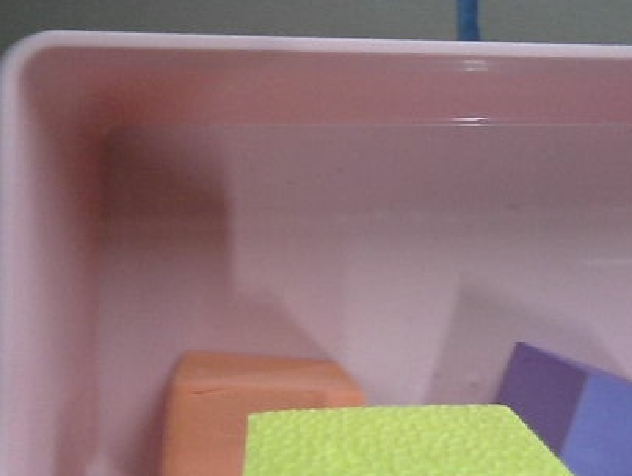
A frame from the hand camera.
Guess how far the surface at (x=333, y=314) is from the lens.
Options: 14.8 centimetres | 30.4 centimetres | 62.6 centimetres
30.4 centimetres

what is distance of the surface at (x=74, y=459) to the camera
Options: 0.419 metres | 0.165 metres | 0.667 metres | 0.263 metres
0.263 metres

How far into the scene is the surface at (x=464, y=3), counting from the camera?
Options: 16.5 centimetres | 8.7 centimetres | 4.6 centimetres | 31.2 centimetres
31.2 centimetres

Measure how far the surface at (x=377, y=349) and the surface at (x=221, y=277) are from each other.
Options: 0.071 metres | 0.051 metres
0.071 metres

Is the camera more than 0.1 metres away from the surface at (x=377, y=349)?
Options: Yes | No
Yes

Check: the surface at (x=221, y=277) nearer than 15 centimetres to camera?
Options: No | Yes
No

